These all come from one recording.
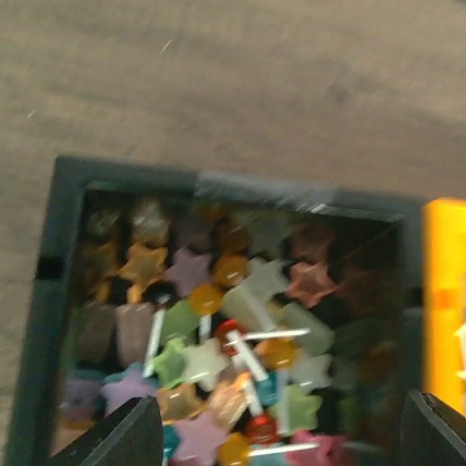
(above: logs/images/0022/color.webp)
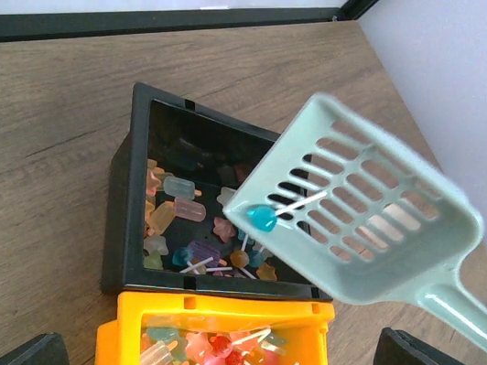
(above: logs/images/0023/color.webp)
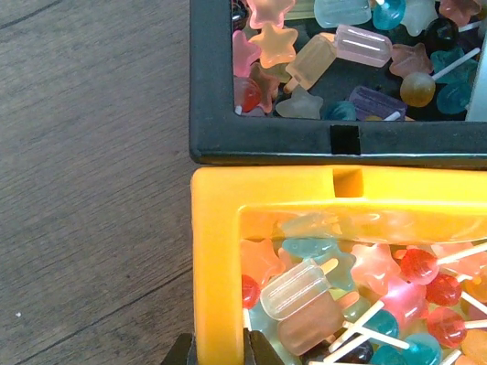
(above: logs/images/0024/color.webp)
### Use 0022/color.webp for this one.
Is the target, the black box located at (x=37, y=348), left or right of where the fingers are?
Left

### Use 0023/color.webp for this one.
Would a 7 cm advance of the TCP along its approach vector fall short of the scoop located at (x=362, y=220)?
Yes

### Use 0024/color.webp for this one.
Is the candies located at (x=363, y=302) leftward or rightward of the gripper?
Right

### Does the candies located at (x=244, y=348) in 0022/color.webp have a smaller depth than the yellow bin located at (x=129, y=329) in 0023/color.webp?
No

